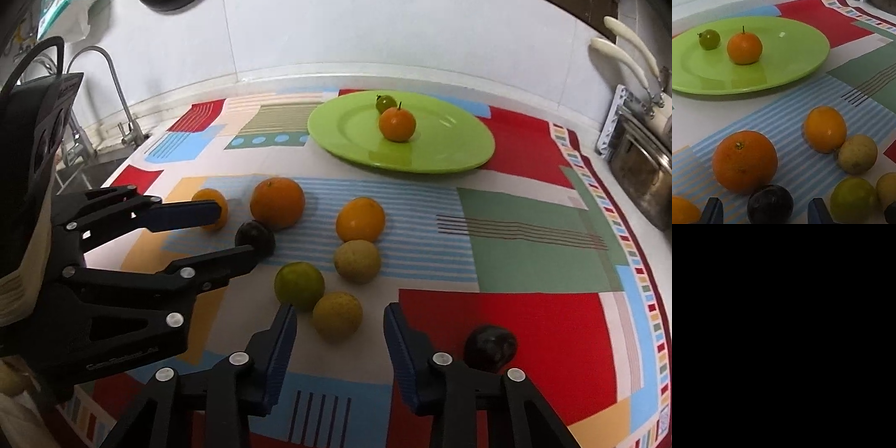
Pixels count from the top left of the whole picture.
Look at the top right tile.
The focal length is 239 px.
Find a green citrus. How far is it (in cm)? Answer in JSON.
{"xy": [853, 202], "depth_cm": 12.3}
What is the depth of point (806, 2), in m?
0.420
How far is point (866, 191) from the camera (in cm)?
12.6
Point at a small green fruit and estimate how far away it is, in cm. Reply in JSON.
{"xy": [708, 39], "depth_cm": 28.4}
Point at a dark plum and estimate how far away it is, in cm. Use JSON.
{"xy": [770, 208], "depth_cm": 12.4}
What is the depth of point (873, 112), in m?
0.204
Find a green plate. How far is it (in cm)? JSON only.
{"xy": [791, 55], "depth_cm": 26.9}
